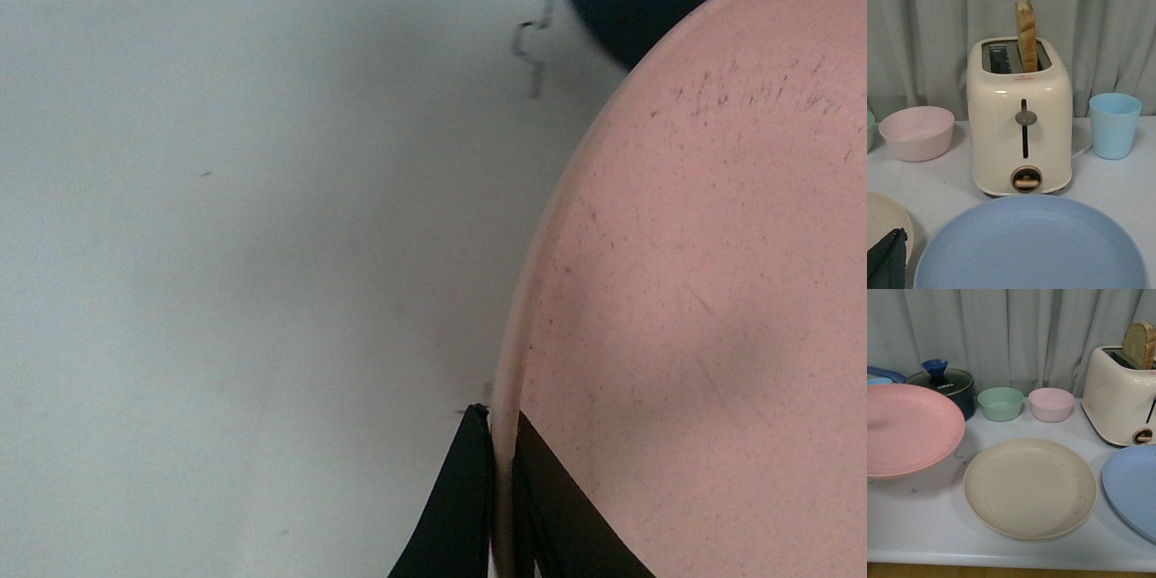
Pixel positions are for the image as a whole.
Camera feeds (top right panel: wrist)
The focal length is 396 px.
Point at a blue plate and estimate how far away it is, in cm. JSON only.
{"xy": [1028, 281], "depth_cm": 40.1}
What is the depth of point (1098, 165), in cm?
58.7
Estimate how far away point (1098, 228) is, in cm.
44.9
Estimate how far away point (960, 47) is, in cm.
62.8
